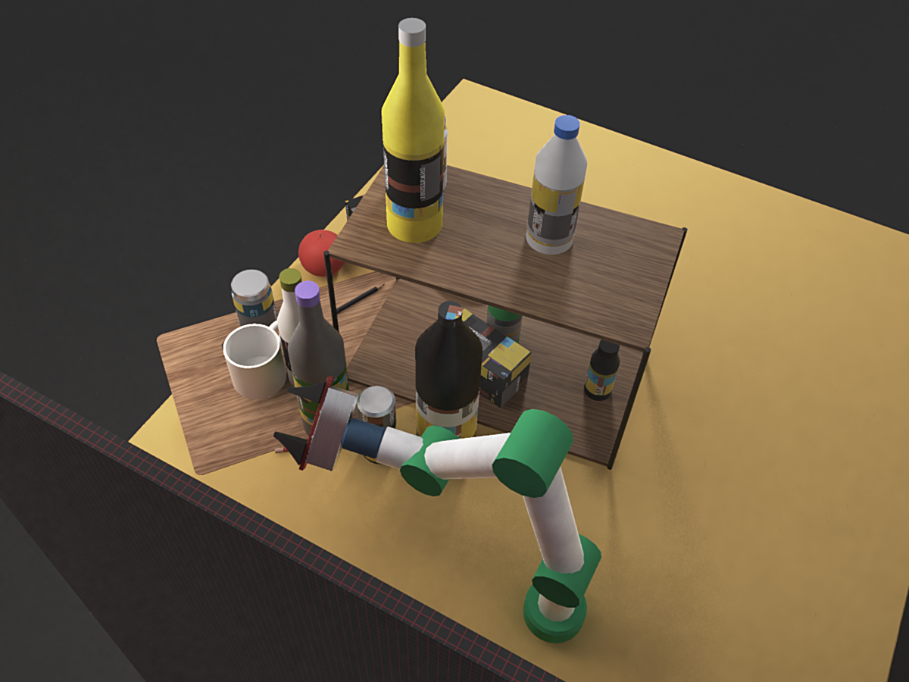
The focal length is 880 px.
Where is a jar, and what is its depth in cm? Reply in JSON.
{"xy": [253, 298], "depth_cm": 136.9}
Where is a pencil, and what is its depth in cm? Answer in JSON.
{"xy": [358, 298], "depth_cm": 148.3}
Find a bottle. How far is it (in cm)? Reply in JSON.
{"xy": [602, 371], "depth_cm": 130.7}
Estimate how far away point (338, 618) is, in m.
0.746
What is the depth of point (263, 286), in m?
1.375
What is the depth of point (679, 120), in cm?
294.8
